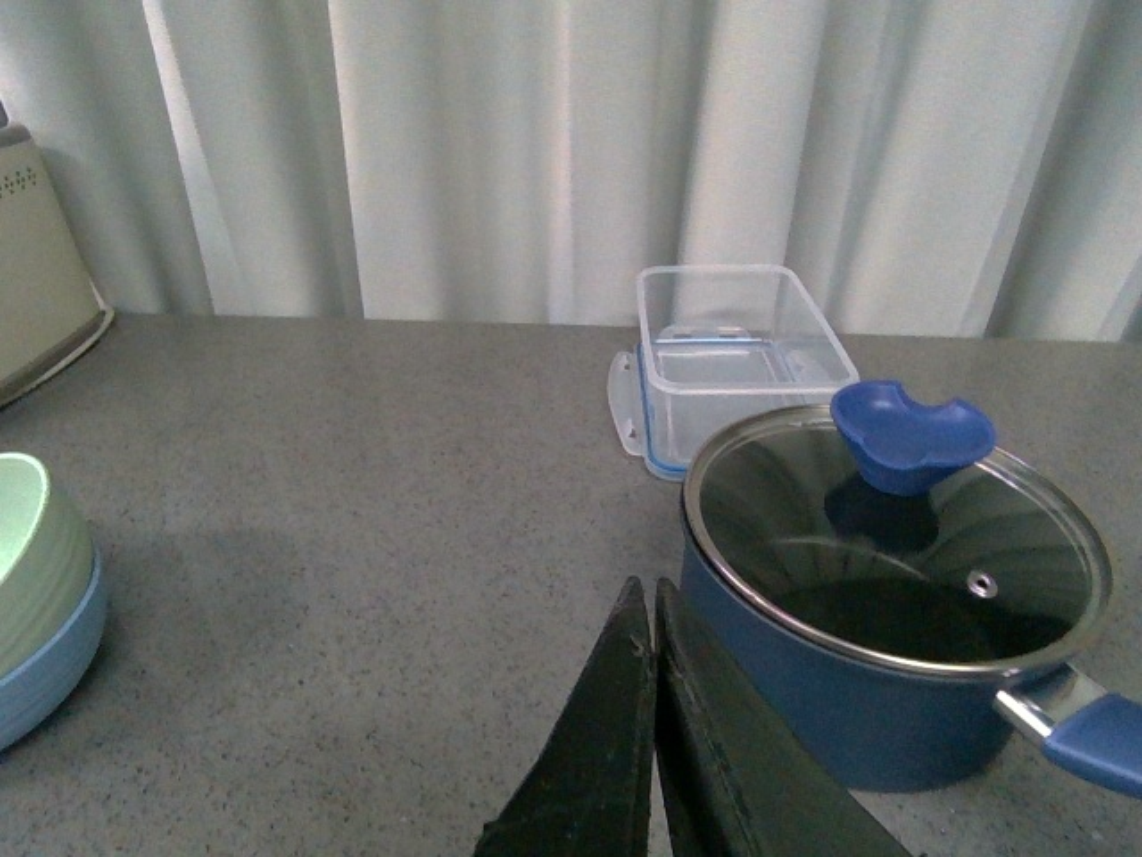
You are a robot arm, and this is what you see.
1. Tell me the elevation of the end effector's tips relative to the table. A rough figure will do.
About 20 cm
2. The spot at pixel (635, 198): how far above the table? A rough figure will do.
About 12 cm
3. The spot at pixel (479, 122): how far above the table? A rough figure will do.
About 18 cm
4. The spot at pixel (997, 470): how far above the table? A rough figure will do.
About 10 cm
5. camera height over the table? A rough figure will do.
About 28 cm
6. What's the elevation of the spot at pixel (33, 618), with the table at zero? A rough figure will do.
About 7 cm
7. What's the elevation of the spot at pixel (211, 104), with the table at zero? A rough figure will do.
About 19 cm
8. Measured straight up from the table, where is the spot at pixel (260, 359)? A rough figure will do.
About 0 cm
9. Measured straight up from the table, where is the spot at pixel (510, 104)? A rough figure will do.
About 19 cm
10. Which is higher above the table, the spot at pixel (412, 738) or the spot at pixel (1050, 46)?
The spot at pixel (1050, 46)
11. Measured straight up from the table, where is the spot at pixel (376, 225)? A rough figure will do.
About 9 cm
